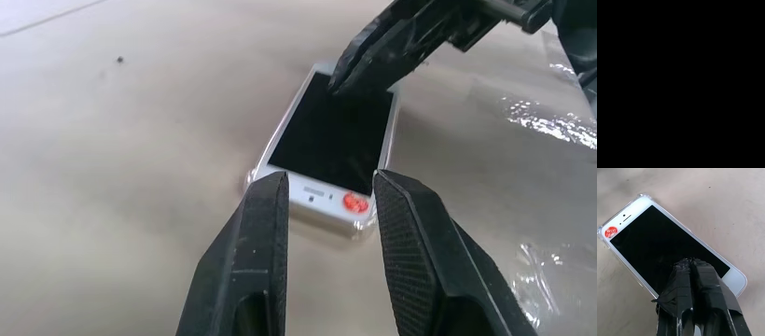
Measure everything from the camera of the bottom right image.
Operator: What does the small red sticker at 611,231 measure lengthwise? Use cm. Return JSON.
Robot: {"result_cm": 1.2}
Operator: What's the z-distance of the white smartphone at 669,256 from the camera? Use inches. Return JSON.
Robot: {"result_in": 4.4}
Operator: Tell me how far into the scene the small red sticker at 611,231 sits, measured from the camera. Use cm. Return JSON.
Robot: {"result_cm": 12.1}
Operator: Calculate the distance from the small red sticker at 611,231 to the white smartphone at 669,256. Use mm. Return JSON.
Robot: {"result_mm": 56}
